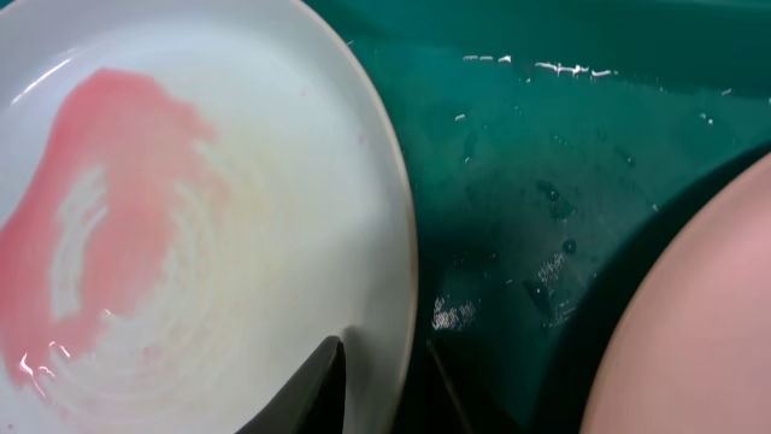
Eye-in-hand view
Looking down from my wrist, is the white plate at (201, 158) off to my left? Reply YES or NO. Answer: YES
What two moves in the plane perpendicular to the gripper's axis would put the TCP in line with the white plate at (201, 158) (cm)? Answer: 5.7 cm to the left, 3.6 cm up.
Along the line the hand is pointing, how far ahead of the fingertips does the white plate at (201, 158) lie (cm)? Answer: Approx. 4.8 cm.
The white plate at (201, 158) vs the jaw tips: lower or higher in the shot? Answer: Higher.
